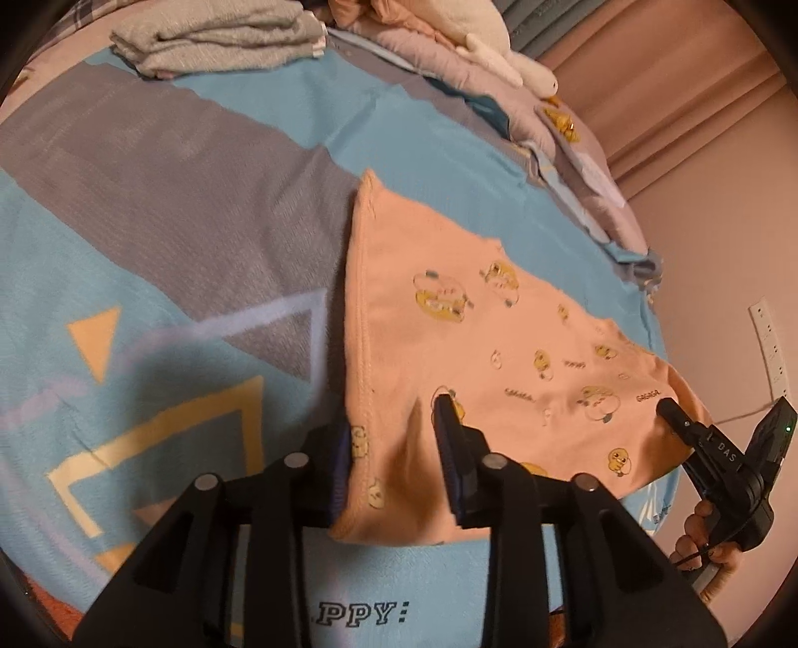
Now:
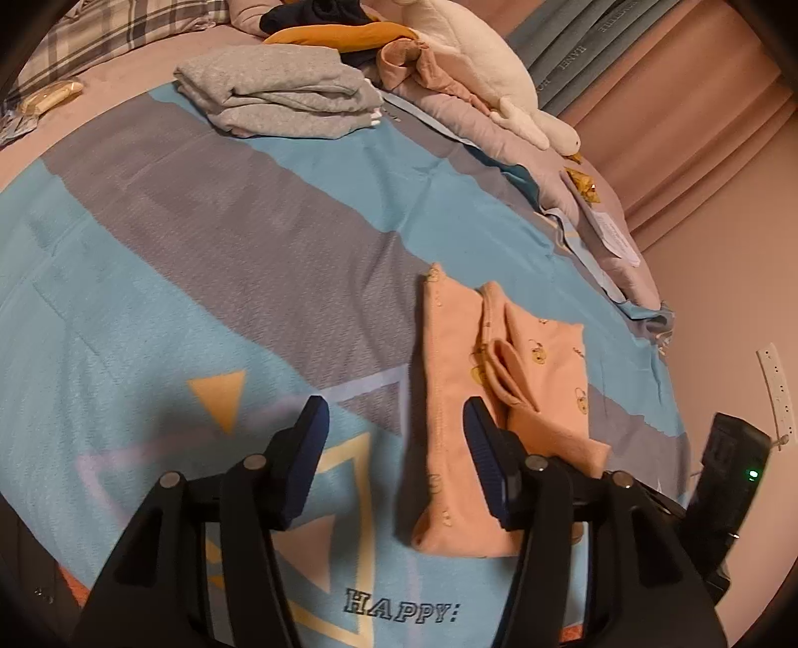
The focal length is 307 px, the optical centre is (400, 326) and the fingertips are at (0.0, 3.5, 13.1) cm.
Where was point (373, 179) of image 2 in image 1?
[305, 101]
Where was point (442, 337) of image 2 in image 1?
[371, 252]
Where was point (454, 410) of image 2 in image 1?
[384, 339]
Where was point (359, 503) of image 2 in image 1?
[247, 465]
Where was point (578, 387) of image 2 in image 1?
[557, 323]
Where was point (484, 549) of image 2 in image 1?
[430, 536]
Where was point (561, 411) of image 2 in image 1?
[535, 348]
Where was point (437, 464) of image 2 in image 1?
[360, 410]
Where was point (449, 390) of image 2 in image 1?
[377, 314]
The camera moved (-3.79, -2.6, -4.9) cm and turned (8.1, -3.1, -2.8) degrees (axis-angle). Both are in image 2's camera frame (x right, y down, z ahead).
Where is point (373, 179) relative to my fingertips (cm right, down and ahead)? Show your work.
Match in image 1: (305, 101)
Lens distortion: too large to triangulate
Depth ≈ 30.8 cm
Right of the camera ≈ -2.9 cm
Down from the camera ≈ -16.1 cm
Offset = (right, down, depth) − fingertips = (-2.9, -16.1, 30.8) − (0.0, 3.5, 13.1) = (-2.9, -19.6, 17.7) cm
Would the fingertips close on that exact spot? no
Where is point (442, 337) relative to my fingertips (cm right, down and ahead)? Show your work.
Match in image 1: (371, 252)
Lens distortion: small
With the camera's turn undone = (371, 252) rotated by (-8.1, 3.1, 2.8) degrees = (391, 296)
Disparity in x = 391 − 442 = -51 px
Pixels from centre = 391 − 400 = -9 px
Depth = (focal length × move right − pixels from centre × move ahead) / disparity = (307 × (-3.79) − (-9) × (-4.9)) / (-51) = (-1163.53 − 44.1) / (-51) = -1207.63 / (-51) = 23.7 cm
Right of the camera = (x − centre x) × depth / focal length = (442 − 400) × 23.7 / 307 = 3.2 cm
Down from the camera = (y − centre y) × depth / focal length = (337 − 326) × 23.7 / 307 = 0.8 cm
Offset = (right, down, depth) − fingertips = (3.2, 0.8, 23.7) − (0.0, 3.5, 13.1) = (3.2, -2.7, 10.6) cm
Would the fingertips close on that exact spot? no
